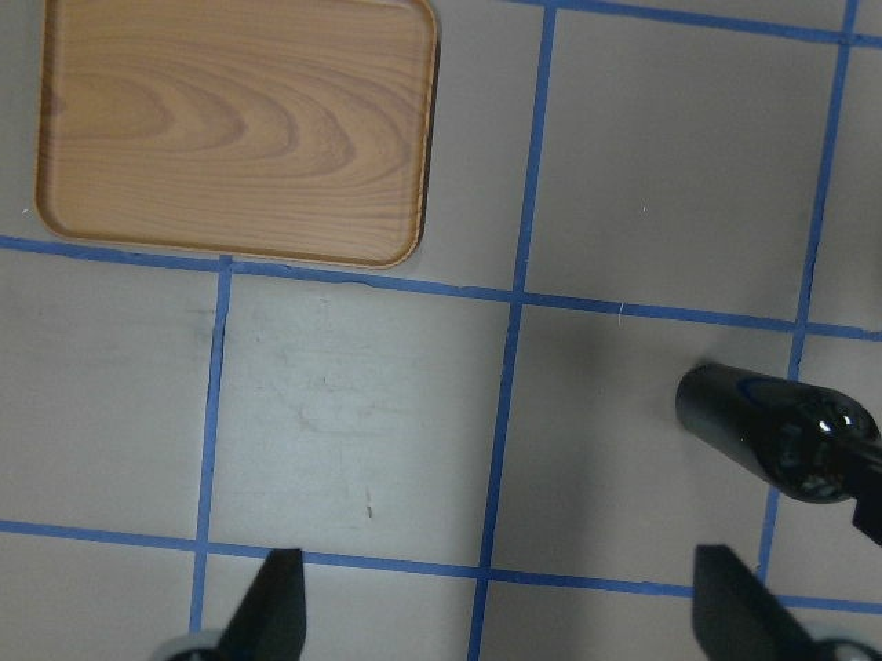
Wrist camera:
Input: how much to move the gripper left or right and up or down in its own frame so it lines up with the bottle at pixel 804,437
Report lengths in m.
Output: Right by 0.20 m and down by 0.03 m
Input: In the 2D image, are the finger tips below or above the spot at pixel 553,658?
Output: Above
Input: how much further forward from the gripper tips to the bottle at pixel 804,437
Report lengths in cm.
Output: Roughly 21 cm
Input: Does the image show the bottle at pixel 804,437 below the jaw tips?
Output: No
